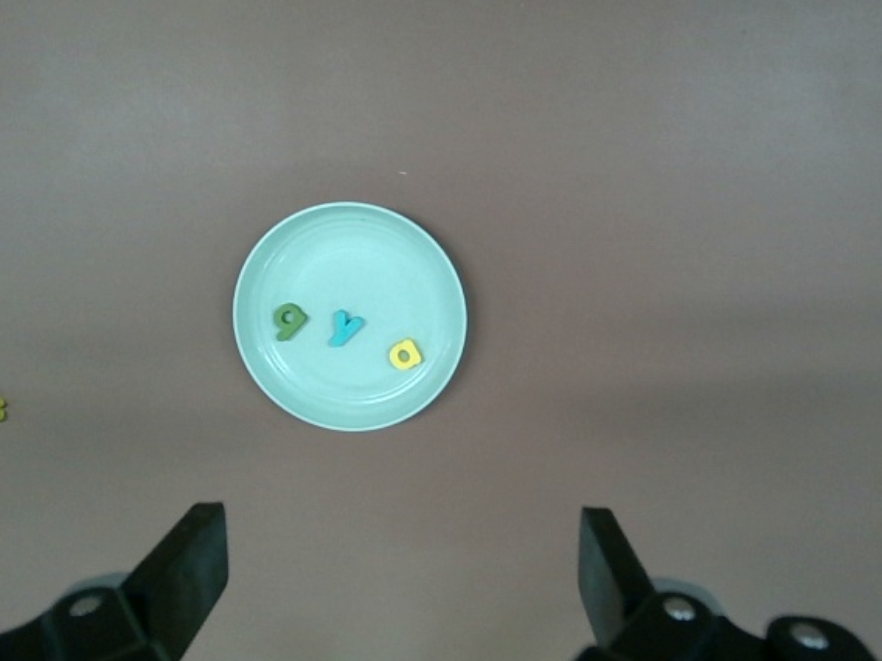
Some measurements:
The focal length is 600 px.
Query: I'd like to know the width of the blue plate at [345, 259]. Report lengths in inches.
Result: 7.8 inches.
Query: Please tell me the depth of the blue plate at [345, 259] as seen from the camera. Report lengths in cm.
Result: 51.6 centimeters.
